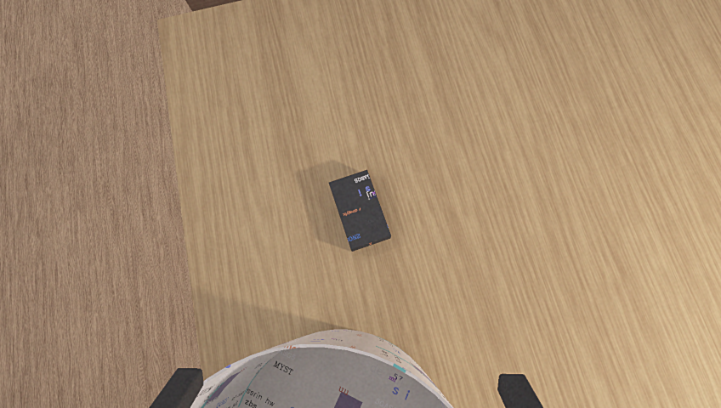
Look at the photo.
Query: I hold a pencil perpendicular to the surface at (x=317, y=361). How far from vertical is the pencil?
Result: about 0 degrees
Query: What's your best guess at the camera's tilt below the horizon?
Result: about 76 degrees
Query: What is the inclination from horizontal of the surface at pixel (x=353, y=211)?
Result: about 0 degrees
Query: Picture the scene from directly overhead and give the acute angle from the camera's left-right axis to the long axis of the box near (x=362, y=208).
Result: about 71 degrees
